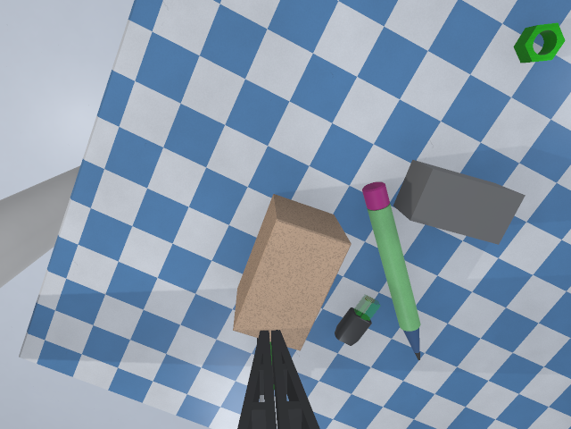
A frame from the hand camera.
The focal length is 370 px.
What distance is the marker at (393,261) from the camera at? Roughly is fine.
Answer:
255 mm
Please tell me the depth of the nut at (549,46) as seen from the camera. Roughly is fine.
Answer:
227 mm
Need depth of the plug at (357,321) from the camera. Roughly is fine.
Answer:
273 mm
